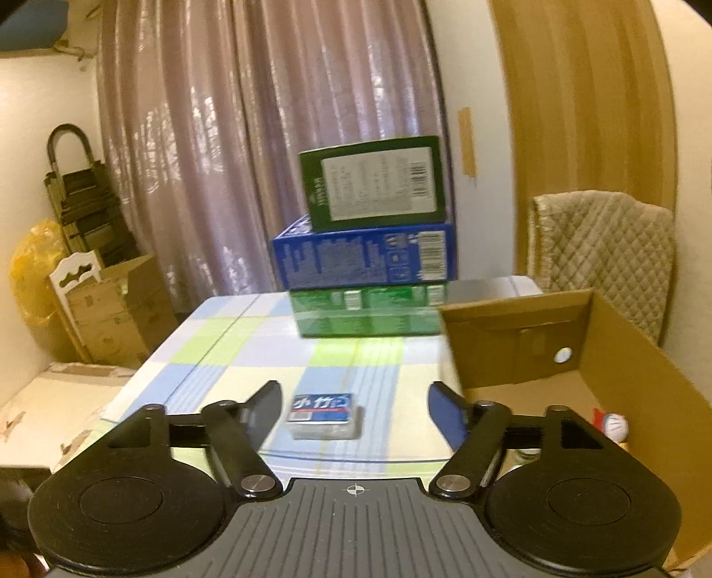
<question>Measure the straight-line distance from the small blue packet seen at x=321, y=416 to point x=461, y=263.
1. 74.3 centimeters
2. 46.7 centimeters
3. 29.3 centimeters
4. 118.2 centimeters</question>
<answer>4. 118.2 centimeters</answer>
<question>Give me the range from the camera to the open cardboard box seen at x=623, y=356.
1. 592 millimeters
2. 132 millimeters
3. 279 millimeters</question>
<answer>3. 279 millimeters</answer>
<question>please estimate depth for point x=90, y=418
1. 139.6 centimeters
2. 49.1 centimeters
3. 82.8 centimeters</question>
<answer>3. 82.8 centimeters</answer>
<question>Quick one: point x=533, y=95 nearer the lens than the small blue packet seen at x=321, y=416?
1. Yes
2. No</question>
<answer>2. No</answer>
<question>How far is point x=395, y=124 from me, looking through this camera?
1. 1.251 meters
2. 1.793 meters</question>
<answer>1. 1.251 meters</answer>
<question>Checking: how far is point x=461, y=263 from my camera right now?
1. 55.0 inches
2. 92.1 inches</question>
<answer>1. 55.0 inches</answer>
